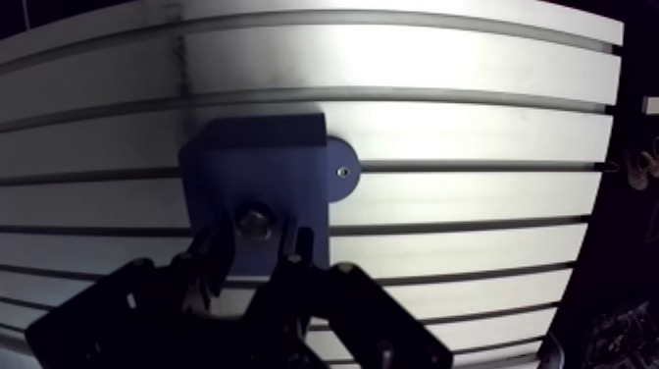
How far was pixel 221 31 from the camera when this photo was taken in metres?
0.213

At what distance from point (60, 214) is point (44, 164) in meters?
0.047

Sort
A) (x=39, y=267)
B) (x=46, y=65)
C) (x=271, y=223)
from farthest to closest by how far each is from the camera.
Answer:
(x=39, y=267) > (x=46, y=65) > (x=271, y=223)

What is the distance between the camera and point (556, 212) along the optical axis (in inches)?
10.71

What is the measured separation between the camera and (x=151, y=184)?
0.256 m

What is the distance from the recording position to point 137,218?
26.8 cm

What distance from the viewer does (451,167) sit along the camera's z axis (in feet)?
0.853

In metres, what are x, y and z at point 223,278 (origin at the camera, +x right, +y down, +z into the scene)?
(-0.045, 0.037, 0.158)

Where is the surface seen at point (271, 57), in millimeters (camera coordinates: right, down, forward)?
(-34, -85, 221)

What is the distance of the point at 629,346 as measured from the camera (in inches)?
58.28

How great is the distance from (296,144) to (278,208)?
3.3 centimetres

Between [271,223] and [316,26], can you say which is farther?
[316,26]

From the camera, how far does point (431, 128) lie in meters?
0.242

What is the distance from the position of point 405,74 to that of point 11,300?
0.480 m

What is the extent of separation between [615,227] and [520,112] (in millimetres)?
1745

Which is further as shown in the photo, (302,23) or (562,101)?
(562,101)

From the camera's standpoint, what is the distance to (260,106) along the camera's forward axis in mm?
235

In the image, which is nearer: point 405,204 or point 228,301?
point 405,204

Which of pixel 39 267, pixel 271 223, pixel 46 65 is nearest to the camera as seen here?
pixel 271 223

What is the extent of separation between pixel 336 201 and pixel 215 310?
0.152m

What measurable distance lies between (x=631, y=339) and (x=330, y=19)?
7.691 feet

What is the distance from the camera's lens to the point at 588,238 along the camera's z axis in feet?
4.712

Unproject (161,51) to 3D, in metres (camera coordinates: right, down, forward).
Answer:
(-0.107, -0.093, 0.216)
